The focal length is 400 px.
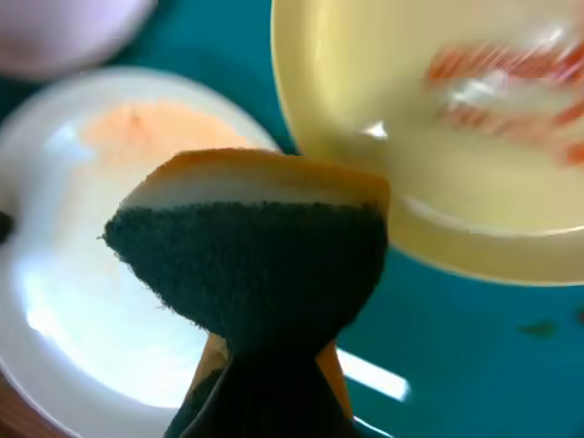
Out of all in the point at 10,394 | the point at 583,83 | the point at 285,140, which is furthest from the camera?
the point at 10,394

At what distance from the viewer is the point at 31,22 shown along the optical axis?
181 millimetres

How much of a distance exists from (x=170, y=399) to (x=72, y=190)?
0.393 ft

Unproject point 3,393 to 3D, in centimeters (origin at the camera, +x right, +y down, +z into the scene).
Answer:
(-20.2, 12.2, 26.3)

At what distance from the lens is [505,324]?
0.525 ft

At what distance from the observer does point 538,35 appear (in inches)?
5.19

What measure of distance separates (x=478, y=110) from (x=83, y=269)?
0.644ft

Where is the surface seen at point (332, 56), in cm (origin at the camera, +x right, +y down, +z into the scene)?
(1.5, -6.0, 14.7)

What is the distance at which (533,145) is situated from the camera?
5.49 inches

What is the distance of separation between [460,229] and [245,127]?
0.092m

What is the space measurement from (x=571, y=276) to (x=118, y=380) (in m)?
0.216

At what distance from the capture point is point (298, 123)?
0.148 meters

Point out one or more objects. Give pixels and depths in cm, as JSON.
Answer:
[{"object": "yellow plate", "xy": [458, 158], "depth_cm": 14.6}]

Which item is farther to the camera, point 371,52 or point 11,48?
point 11,48

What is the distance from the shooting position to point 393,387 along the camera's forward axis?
0.589 feet

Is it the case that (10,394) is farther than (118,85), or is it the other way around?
(10,394)

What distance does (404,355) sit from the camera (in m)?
0.175

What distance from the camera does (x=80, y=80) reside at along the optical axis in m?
0.174
